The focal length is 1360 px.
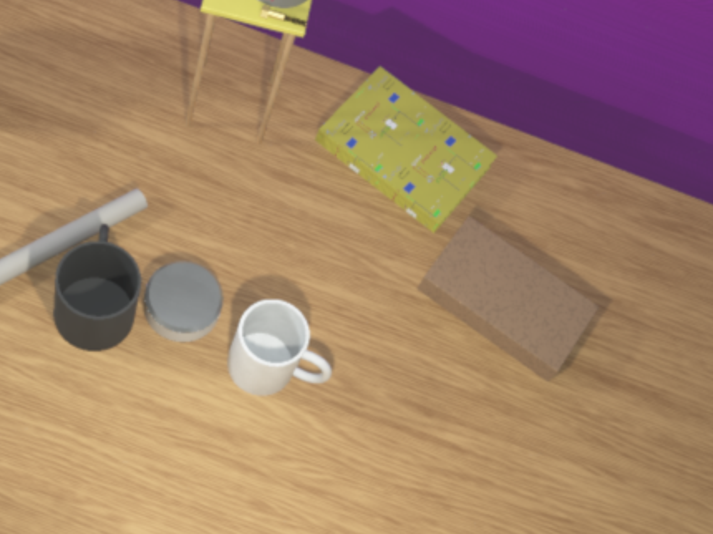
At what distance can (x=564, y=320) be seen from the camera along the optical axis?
155.7 centimetres

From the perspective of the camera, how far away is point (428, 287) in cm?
155.4

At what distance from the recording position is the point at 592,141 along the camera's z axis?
78.83 inches

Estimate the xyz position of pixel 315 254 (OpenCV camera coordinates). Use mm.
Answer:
(-47, -14, 1563)

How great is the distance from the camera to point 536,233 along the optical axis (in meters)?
1.64

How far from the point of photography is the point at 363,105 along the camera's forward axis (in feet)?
5.35

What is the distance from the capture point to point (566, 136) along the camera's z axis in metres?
2.01

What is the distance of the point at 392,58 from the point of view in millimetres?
1969

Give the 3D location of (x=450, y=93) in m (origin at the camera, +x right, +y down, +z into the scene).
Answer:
(0.137, -0.255, 2.001)

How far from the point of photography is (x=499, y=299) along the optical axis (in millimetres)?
1550

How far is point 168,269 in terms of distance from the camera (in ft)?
4.84

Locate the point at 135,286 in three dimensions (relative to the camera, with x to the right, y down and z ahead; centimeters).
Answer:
(-23.4, 2.0, 143.6)
